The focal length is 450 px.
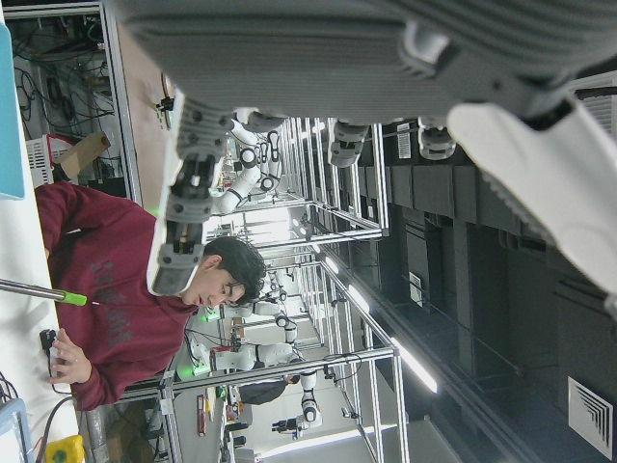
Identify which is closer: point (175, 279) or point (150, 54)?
point (150, 54)

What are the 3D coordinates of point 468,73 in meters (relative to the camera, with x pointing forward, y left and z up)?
(0.077, -0.027, 0.027)

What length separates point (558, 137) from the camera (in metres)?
0.078

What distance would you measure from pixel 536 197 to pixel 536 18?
1.42 inches

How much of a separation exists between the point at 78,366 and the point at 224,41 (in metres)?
1.176

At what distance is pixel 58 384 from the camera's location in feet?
3.450

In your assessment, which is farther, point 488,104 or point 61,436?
point 61,436

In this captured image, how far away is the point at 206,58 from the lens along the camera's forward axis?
0.084 meters

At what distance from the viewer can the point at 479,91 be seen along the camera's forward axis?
79 millimetres

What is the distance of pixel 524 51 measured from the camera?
0.223ft

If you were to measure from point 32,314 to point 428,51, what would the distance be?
112.6 centimetres

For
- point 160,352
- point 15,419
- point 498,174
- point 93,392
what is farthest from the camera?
point 160,352

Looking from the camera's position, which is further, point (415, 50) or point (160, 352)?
point (160, 352)

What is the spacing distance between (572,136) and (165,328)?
147.5 cm

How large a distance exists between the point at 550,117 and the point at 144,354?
1477 mm

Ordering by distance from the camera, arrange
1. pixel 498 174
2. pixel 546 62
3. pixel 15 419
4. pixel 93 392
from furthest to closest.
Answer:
pixel 93 392 → pixel 15 419 → pixel 498 174 → pixel 546 62

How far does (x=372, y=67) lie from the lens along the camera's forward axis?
0.266 feet

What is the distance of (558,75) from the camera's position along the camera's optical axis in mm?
72

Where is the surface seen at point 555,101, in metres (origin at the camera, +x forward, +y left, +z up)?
(0.076, -0.042, 0.022)

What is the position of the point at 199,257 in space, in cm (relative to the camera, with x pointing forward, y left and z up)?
(16.1, 4.0, -1.0)

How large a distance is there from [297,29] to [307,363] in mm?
2255

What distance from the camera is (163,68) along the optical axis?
90mm

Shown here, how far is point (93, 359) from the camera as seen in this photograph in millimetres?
1268
